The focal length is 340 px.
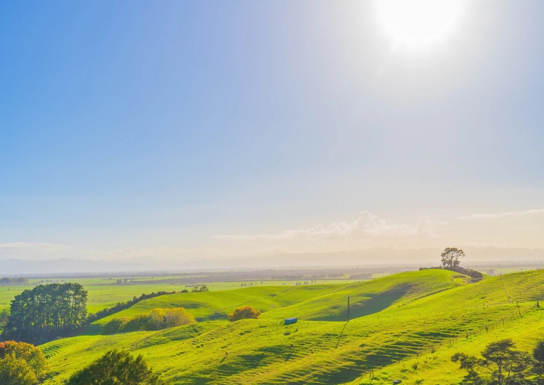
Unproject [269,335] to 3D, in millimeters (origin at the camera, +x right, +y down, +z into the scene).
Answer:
(-630, 30996, 74062)

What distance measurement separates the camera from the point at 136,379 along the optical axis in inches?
1515

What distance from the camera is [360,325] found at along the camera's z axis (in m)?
72.5

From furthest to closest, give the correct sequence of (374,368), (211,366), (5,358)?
(5,358) > (211,366) > (374,368)

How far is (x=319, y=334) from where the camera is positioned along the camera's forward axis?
232 feet

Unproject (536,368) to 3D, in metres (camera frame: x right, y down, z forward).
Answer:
(26.41, 17.60, 34.31)

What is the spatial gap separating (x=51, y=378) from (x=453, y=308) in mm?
92051

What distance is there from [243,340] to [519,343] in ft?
167

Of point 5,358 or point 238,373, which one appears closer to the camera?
point 238,373

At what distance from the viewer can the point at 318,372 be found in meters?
52.2

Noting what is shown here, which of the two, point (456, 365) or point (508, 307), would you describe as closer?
point (456, 365)

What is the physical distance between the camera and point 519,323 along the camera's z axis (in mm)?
53875

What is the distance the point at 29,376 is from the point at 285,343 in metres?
55.6

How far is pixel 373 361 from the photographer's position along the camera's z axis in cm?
5259

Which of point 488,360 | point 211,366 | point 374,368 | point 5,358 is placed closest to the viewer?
point 488,360

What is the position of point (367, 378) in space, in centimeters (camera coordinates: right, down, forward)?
(1299, 2523, 4653)

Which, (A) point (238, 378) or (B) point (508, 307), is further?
(B) point (508, 307)

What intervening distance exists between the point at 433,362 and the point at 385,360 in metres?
9.04

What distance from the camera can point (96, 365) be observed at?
38031mm

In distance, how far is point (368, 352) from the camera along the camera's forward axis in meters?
55.6

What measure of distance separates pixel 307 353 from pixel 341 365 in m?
9.84

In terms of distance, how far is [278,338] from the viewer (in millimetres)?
71375

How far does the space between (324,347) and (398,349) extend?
1401 cm
